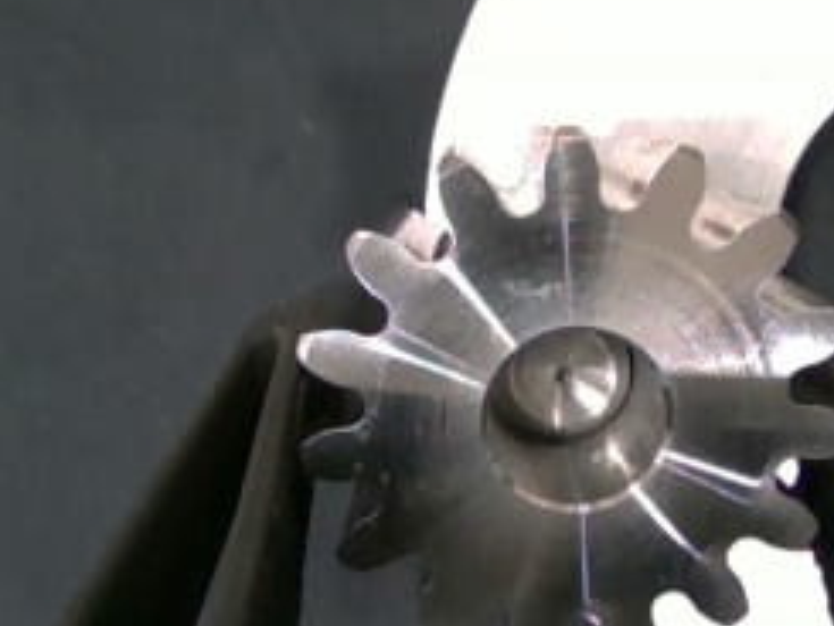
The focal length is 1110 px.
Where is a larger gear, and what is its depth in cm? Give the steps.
Location: (583, 423)
Opposite edges: (557, 130), (590, 619)
Size in pixels = sqrt((590 - 557)^2 + (619 - 130)^2) = 490 px
Real size: about 4.5 cm
Depth = focal length * real size / size in pixels = 1110 * 4.5 / 490 = 10.2 cm
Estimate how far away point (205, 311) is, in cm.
15.2
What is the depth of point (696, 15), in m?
0.136
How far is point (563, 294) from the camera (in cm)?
9.8
